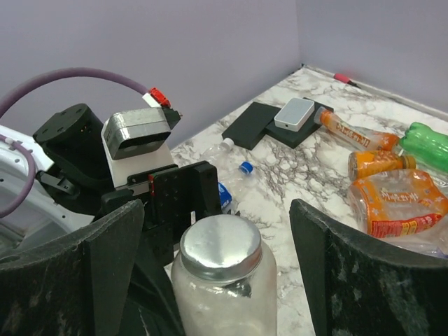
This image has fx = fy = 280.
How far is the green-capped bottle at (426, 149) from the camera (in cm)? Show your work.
True size: about 6.2 cm
Opposite edges: (421, 160), (436, 131)
Size in the image = sqrt((436 - 421)^2 + (160 - 131)^2) = 33 px
Distance = focal length * true size / size in the image = 280 * 6.2 / 33 = 52.6 cm
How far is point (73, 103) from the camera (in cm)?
65.6
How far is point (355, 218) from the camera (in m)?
0.53
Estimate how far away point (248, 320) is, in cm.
15.3
